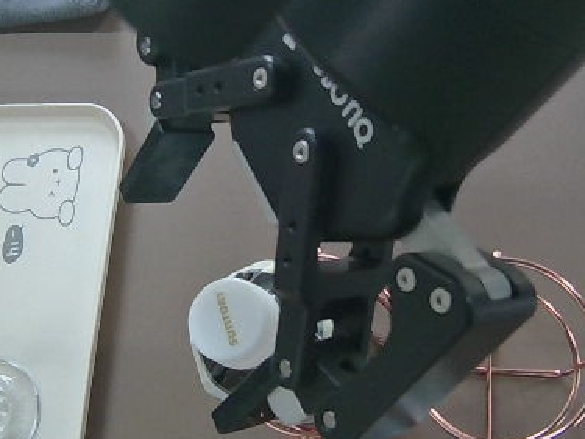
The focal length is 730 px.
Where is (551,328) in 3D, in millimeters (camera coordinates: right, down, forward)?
(155, 65, 434)

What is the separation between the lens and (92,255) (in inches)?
19.83

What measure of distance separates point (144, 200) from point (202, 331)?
64 mm

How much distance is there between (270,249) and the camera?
0.481 metres

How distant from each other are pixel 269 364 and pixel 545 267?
286mm

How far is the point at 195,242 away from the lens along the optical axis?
493mm

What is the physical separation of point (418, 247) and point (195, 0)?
76mm

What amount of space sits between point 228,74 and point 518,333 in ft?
0.992

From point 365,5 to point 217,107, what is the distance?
64 mm

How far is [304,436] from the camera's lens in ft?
1.428

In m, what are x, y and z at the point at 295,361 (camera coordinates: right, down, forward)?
(0.001, 0.038, 0.192)

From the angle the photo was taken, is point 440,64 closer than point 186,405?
Yes

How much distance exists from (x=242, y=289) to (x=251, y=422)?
0.074m

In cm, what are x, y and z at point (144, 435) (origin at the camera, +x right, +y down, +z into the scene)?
(-9.5, 13.8, 46.4)

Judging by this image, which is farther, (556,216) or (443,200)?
(556,216)

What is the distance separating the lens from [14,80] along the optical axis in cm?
55.8

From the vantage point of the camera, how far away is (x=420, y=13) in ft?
0.491

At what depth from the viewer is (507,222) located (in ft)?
1.495

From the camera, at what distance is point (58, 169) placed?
1.729 ft

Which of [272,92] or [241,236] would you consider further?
[241,236]

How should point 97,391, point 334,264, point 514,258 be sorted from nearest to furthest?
1. point 334,264
2. point 514,258
3. point 97,391

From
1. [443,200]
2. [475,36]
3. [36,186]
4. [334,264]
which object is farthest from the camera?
[36,186]

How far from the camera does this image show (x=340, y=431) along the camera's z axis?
0.182 m
